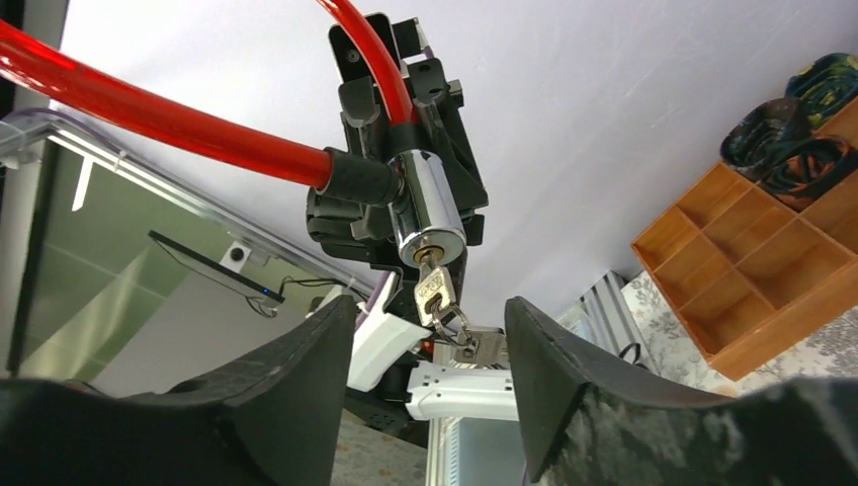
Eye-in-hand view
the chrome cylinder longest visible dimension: 1.8 inches
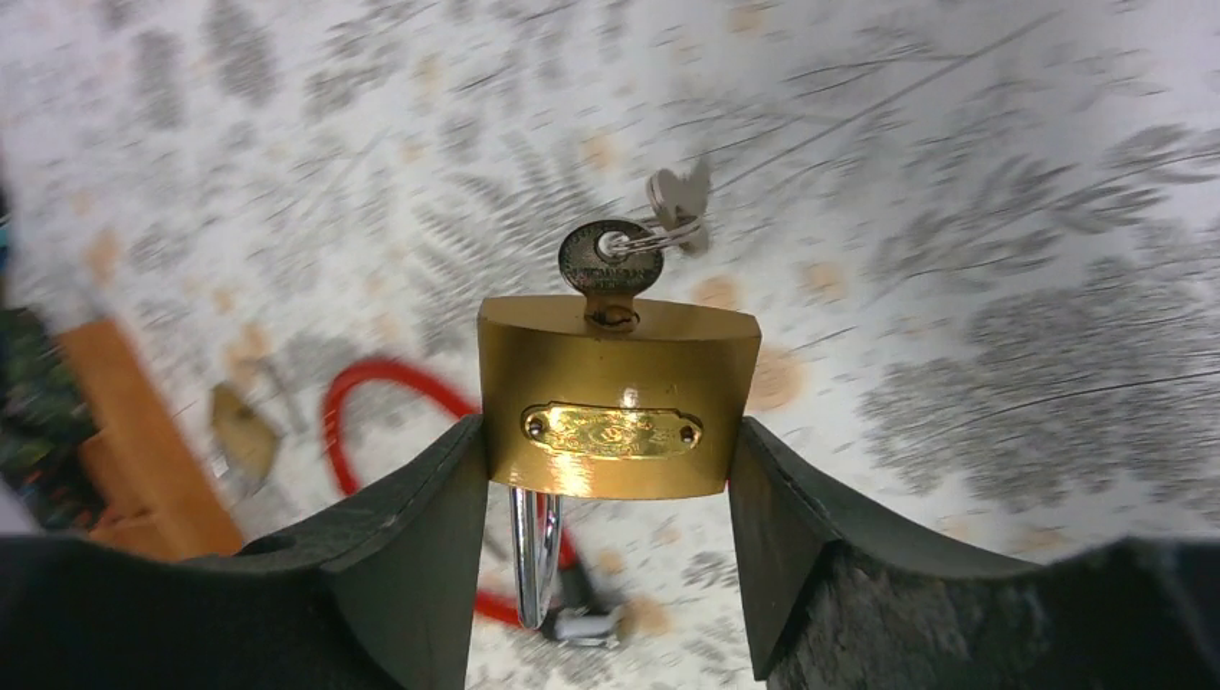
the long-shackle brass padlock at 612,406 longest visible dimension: 2.2 inches
